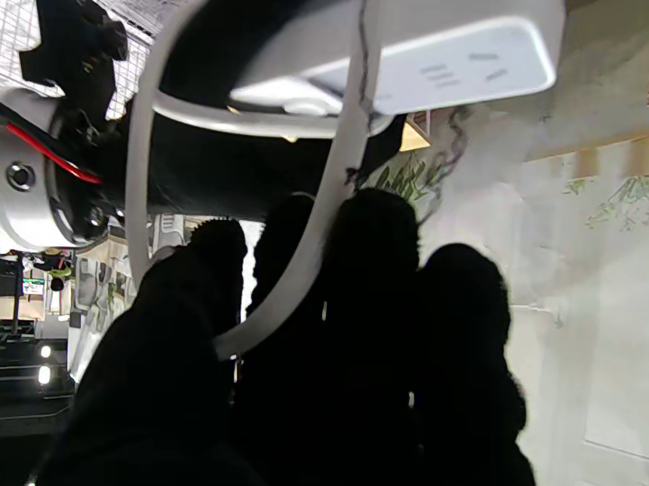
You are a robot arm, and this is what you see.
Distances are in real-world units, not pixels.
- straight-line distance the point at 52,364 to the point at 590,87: 616.8 cm
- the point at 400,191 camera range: 85.9 cm
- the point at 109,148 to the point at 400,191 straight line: 72.2 cm
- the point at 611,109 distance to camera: 59.2 cm
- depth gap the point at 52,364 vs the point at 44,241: 477.4 cm
